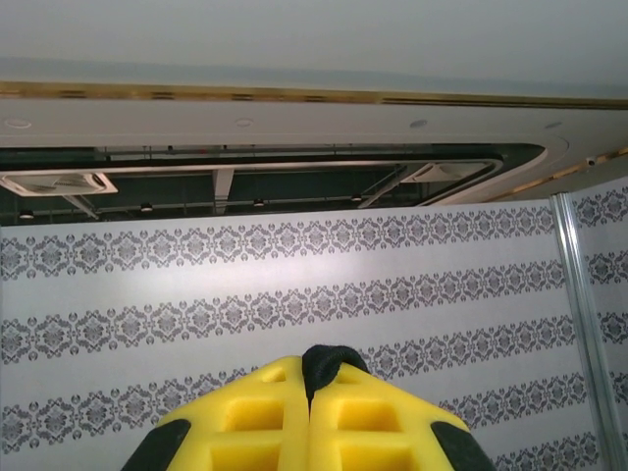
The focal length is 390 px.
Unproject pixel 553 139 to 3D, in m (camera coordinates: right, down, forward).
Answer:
(2.437, -0.979, 3.777)

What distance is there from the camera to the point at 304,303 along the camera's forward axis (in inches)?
30.08

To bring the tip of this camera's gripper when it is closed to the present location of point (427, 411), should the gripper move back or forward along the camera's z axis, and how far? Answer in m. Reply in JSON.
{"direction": "back", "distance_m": 0.027}

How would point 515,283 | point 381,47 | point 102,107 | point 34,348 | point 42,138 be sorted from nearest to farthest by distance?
point 34,348 < point 515,283 < point 381,47 < point 102,107 < point 42,138

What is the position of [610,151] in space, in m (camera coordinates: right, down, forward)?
(3.514, -1.010, 4.419)

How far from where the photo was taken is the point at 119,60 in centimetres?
189.6

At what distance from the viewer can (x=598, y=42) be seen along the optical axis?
2154mm

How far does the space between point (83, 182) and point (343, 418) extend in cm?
432.2

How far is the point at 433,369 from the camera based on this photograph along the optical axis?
32.11 inches

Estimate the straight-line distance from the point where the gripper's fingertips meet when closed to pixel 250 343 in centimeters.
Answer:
65.8

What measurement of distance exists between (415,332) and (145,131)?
8.363 ft

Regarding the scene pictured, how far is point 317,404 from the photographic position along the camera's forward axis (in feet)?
0.228

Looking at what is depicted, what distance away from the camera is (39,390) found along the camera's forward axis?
24.26 inches

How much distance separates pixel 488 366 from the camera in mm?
850

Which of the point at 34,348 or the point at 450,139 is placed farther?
the point at 450,139

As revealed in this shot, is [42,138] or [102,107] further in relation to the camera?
[42,138]

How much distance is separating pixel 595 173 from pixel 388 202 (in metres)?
2.540

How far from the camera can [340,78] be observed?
2300mm

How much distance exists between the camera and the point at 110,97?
214.1 centimetres

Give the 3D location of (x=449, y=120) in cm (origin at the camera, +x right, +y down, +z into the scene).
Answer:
(111.3, -92.6, 300.2)

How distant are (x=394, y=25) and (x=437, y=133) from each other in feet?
5.424

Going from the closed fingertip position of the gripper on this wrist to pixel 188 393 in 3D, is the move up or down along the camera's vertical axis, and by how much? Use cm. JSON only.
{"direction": "down", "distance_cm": 24.0}

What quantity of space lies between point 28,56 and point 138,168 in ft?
5.361

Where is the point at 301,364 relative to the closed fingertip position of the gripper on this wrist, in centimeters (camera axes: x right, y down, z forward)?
(-0.2, -0.6, -0.8)

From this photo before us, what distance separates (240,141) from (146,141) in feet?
2.336

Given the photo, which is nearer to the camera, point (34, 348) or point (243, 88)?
point (34, 348)

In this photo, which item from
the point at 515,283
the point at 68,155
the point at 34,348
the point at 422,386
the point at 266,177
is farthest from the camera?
the point at 266,177
